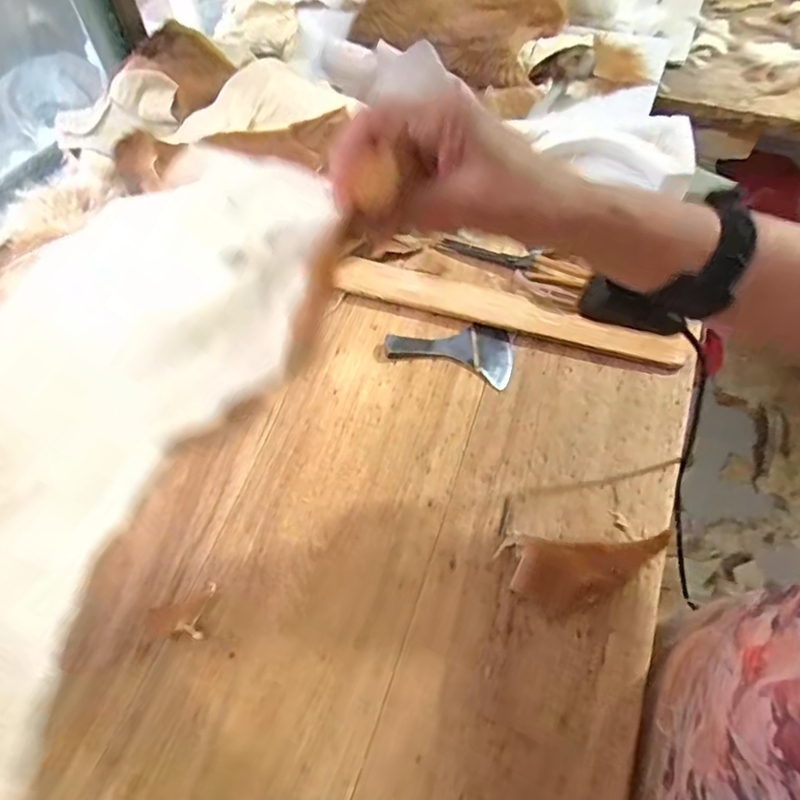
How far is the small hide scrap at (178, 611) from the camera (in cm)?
42.0
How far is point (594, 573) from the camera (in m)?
0.420
